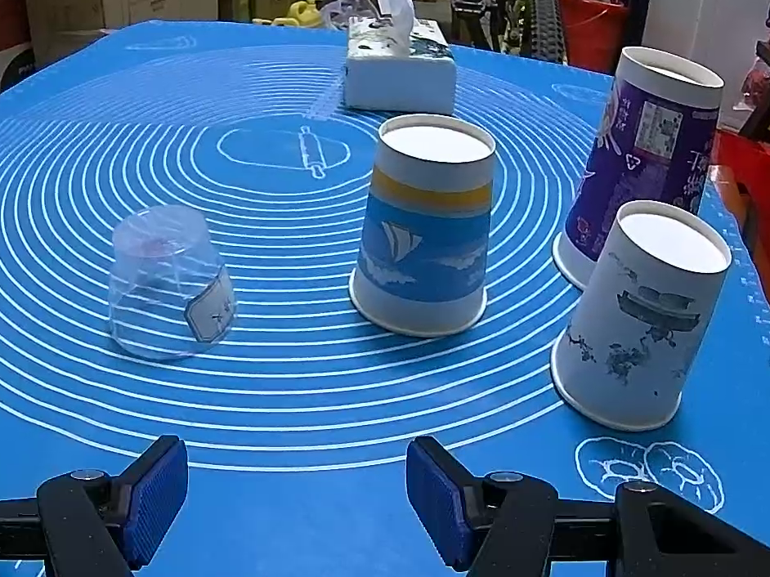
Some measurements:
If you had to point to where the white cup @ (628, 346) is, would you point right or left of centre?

right

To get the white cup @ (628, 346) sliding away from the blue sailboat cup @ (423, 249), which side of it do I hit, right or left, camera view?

left

